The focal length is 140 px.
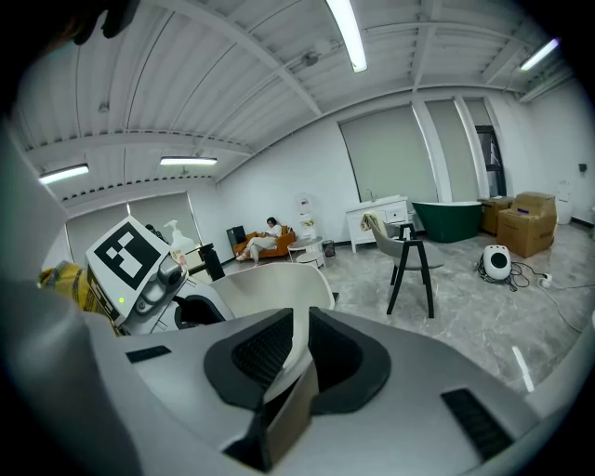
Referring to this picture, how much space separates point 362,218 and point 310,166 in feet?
7.384

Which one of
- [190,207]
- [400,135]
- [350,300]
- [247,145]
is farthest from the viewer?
[190,207]

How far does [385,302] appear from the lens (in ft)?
3.563

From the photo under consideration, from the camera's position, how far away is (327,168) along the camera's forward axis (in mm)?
2681

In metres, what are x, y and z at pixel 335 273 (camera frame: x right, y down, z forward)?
(0.507, 0.480, 1.884)

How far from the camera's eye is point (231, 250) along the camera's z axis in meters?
4.485

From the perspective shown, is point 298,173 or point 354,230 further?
point 298,173

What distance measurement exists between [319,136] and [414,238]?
269.9 centimetres

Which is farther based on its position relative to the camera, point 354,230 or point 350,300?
point 354,230

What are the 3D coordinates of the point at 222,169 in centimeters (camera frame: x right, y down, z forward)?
(-234.2, -215.0, 378.0)

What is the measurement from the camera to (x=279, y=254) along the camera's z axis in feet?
9.856

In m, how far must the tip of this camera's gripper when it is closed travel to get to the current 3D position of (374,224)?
1.020

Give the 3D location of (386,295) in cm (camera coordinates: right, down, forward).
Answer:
(84.2, 53.8, 117.2)

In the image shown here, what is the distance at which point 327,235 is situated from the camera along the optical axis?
120.67 inches

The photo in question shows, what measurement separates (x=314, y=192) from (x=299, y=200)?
37.6cm

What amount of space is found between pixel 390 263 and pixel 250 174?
12.400ft

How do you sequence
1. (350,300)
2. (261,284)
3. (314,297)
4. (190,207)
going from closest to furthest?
1. (314,297)
2. (261,284)
3. (350,300)
4. (190,207)

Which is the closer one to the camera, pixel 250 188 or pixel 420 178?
pixel 420 178

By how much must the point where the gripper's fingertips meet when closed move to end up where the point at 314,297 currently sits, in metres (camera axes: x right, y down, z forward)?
(0.034, 0.045, 0.120)

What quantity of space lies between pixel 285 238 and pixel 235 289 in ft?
9.256

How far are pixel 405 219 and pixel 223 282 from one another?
8.040 ft

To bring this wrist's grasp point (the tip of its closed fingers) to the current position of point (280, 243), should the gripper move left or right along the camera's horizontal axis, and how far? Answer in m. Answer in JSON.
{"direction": "left", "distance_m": 0.386}

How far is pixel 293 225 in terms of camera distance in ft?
11.095

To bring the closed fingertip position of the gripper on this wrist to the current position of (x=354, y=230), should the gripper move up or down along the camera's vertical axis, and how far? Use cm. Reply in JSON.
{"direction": "up", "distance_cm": 20.8}

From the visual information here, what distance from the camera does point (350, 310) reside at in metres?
1.140

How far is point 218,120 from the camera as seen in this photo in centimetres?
176.2

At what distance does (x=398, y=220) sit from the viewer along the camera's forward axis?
1.925 metres
